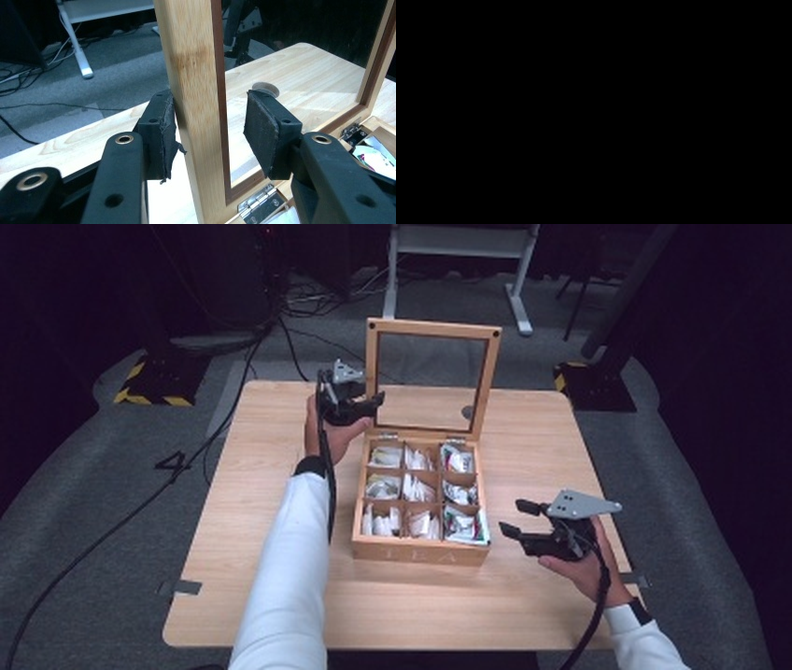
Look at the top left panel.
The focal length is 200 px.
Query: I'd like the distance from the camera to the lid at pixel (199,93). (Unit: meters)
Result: 0.089 meters.
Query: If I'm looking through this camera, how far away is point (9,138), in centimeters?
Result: 106.1 centimeters.
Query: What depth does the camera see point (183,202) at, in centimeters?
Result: 22.3 centimeters.
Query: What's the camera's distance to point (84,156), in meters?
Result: 0.258 meters.
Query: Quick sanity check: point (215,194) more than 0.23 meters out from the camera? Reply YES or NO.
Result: NO.
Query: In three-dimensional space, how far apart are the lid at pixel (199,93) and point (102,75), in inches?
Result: 61.9 inches.
